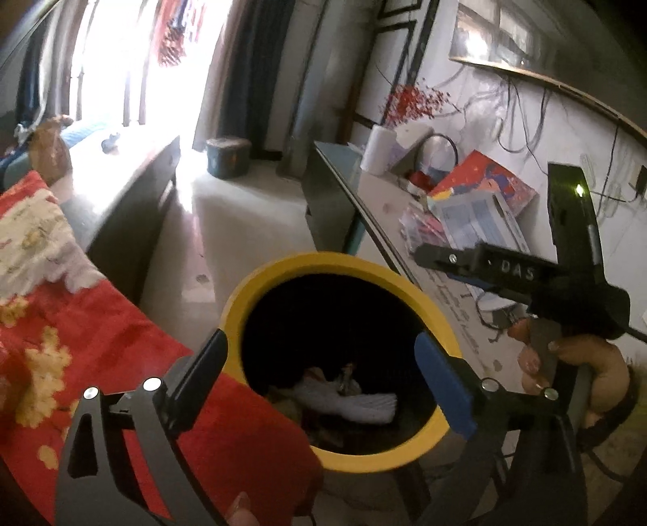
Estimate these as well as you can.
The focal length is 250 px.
Which object has the greater depth, the point at <135, 352> or the point at <286, 141>?
Options: the point at <286, 141> | the point at <135, 352>
-> the point at <286, 141>
Which object has the greater depth, the point at <355, 109> or the point at <415, 206>?
Options: the point at <355, 109> | the point at <415, 206>
-> the point at <355, 109>
Which object has the greater depth, the point at <501, 238> or the point at <187, 264>?
Options: the point at <501, 238> | the point at <187, 264>
-> the point at <187, 264>
please estimate depth for the point at <154, 194>
Options: 84.3 centimetres | 130.9 centimetres | 54.3 centimetres
-> 84.3 centimetres
how far away is the point at <135, 352> from the point at <355, 109>
Options: 188.9 centimetres | 366.2 centimetres
-> 188.9 centimetres
Could you tell me how far apart the point at <286, 141> and the point at <154, 194> really are?
Options: 109.3 centimetres | 54.2 centimetres
-> 109.3 centimetres
how far away is the point at <501, 238> from the point at <415, 206>
Options: 30.5 centimetres | 15.2 centimetres | 61.0 centimetres
-> 30.5 centimetres
